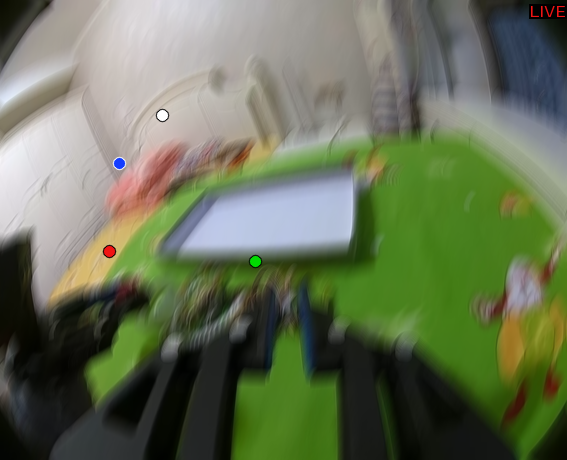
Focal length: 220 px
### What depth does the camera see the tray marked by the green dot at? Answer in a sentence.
The range from the camera to the tray marked by the green dot is 9.0 inches.

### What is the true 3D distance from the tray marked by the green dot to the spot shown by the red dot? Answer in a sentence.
A straight line from the tray marked by the green dot to the spot shown by the red dot would be 51.3 inches long.

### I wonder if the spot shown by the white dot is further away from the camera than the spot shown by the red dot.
yes

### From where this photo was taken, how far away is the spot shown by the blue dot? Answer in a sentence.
Looking through the camera, the spot shown by the blue dot is about 71.9 inches away.

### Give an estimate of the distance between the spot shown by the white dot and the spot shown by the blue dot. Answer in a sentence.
The spot shown by the white dot and the spot shown by the blue dot are 40.6 inches apart.

